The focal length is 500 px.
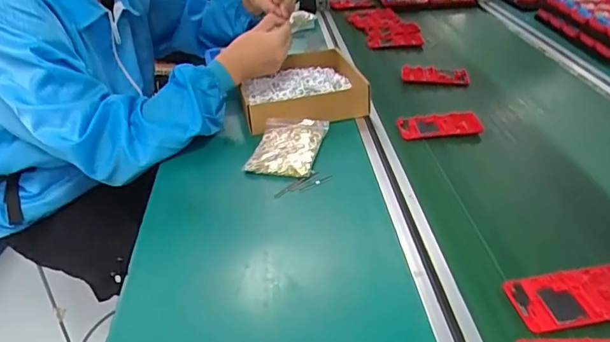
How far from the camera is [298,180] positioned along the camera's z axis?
0.679 m

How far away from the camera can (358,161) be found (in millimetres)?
692

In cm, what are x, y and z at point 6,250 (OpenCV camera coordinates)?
(-93.7, 24.8, 156.1)

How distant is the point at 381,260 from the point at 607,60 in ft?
2.196

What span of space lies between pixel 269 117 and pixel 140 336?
0.369 meters

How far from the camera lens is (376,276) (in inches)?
28.43

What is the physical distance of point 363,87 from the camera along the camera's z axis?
795 mm

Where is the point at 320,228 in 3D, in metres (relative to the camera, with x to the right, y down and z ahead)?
(0.021, 0.079, 0.681)

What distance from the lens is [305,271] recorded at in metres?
0.713

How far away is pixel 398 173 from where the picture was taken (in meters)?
0.667

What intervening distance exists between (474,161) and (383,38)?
1.771 ft

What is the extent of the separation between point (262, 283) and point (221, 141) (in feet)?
0.798

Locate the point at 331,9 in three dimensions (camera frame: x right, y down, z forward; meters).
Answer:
(0.076, -0.466, 1.434)

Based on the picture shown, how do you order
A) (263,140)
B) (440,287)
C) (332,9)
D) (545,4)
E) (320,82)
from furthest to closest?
(332,9) → (545,4) → (320,82) → (263,140) → (440,287)

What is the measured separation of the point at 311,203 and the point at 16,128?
19.07 inches

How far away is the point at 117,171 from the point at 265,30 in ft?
1.094

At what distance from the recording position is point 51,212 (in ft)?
3.075

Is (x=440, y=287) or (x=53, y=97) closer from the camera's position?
(x=440, y=287)

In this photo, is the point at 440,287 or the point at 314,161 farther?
the point at 314,161

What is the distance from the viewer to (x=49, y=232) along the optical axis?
3.087 ft

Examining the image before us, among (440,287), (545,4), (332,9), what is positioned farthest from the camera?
(332,9)

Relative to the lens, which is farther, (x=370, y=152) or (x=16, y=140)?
(x=16, y=140)

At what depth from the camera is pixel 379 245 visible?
0.702 meters
